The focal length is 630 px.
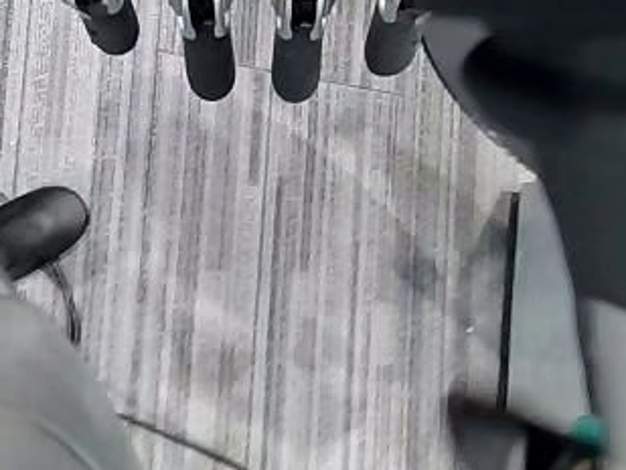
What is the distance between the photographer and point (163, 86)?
61.6cm

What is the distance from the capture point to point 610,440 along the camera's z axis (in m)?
0.104

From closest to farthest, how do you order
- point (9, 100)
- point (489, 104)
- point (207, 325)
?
point (489, 104) < point (9, 100) < point (207, 325)

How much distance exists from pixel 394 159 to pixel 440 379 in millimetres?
264

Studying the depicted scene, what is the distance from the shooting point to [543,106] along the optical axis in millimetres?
70

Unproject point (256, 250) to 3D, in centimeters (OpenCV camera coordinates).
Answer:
(-5.9, 1.5, 66.6)

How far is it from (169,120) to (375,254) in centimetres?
27.6

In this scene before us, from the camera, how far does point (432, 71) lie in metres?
0.759

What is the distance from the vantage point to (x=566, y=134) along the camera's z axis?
69 millimetres

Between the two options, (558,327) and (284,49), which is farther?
(558,327)

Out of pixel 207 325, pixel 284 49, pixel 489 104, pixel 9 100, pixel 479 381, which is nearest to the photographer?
pixel 489 104

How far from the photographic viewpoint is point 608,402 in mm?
99

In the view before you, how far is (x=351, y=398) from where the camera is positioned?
71.8 centimetres

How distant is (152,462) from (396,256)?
33.8 cm

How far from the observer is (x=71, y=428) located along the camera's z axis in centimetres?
21.7

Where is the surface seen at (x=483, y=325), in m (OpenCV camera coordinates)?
(0.204, 0.106, 0.795)

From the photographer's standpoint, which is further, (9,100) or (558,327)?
(558,327)

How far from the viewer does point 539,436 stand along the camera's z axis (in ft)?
0.381

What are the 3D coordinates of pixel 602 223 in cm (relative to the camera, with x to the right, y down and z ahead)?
(3.3, -0.2, 7.6)

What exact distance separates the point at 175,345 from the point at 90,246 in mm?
129

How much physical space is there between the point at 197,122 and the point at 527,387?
18.44 inches

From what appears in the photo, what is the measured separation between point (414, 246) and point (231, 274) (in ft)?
0.741

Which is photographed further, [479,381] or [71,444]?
[479,381]
